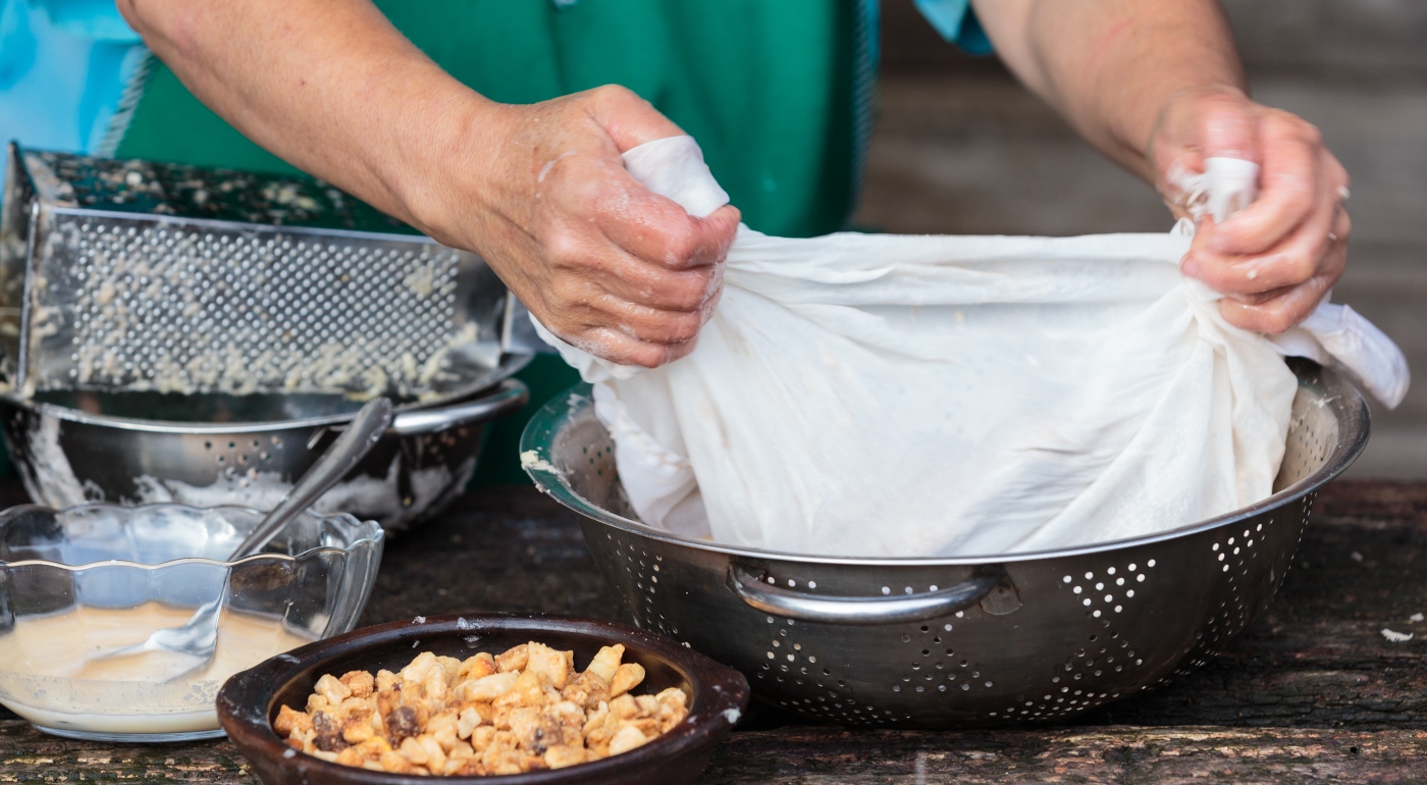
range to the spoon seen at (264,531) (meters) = 0.664
